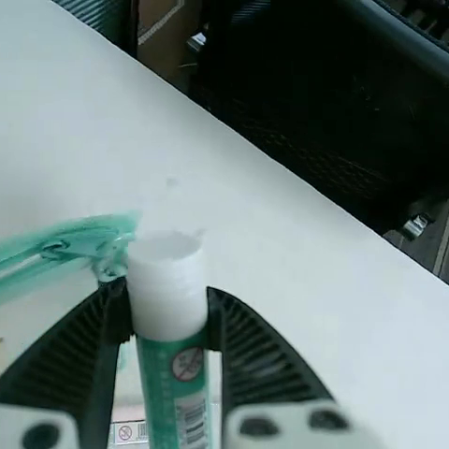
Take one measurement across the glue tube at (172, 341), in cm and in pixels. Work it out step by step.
Physical size ≈ 2.1 cm
Endpoints: (136, 344), (205, 339)
Size in the image = √((205 - 136)² + (344 - 339)²) = 69 px
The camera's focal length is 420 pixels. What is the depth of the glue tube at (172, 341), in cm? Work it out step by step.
Depth = focal length × physical size / size in the image = 420 × 2.1 / 69 = 12.8 cm
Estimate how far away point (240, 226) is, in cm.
46.9
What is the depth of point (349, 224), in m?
0.511
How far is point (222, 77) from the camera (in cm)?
70.2
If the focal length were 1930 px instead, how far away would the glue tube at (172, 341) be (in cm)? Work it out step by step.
Depth = focal length × physical size / size in the image = 1930 × 2.1 / 69 = 58.7 cm
